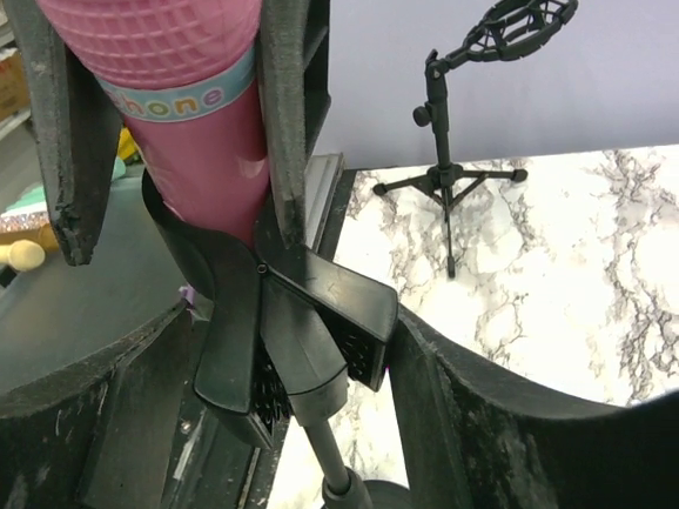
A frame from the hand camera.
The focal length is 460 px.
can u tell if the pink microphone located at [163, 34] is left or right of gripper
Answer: I'd say left.
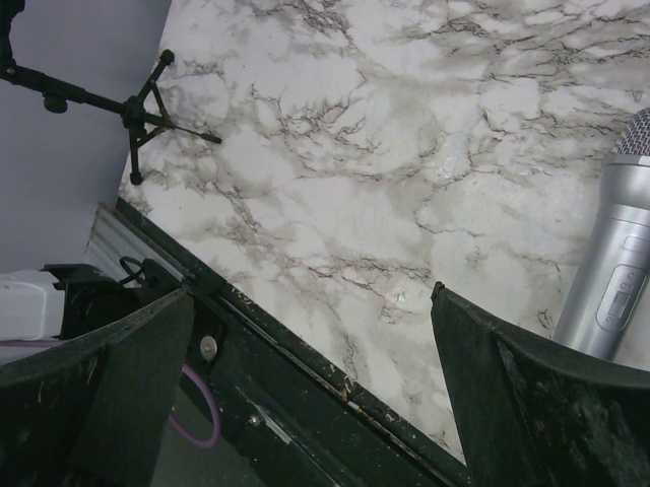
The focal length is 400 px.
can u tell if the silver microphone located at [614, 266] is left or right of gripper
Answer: I'd say right.
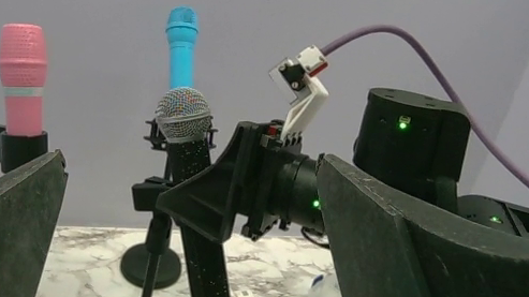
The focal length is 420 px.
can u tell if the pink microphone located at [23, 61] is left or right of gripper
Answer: I'd say left.
